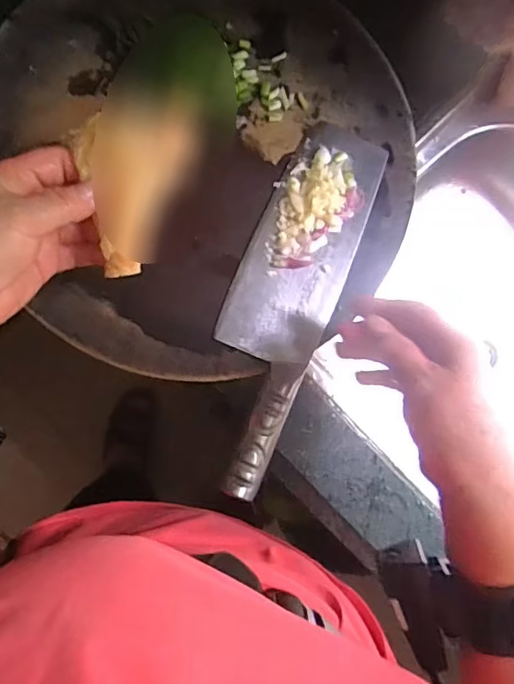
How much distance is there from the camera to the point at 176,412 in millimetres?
1147

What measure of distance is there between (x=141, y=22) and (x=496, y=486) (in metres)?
0.431

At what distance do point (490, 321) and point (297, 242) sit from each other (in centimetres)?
36.1

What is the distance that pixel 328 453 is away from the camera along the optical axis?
18.51 inches

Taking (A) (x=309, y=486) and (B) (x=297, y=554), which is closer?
(B) (x=297, y=554)

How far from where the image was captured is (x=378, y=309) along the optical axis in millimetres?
369

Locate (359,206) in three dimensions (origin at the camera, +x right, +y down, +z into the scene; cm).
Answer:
(8.5, -11.2, 44.4)

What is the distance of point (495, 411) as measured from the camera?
67.1cm

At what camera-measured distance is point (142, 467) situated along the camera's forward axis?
1149 millimetres

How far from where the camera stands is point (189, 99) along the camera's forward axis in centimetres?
43.7

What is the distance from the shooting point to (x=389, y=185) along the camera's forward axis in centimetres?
45.5

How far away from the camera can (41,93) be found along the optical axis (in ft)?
1.374

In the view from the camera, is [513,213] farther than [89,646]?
Yes

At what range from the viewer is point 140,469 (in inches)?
45.21

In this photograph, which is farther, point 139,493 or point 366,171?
point 139,493

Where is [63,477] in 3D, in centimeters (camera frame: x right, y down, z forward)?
(-48.1, 33.6, 132.8)

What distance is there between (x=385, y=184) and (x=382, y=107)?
0.225 feet

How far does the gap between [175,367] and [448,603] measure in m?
0.244

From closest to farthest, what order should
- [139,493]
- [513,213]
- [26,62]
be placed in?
[26,62]
[513,213]
[139,493]

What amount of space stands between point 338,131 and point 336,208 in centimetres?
7.1

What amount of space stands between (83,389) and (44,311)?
95.9cm

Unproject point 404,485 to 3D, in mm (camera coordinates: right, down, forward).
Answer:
(130, 127, 472)

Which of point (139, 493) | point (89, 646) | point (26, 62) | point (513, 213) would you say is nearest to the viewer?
point (89, 646)
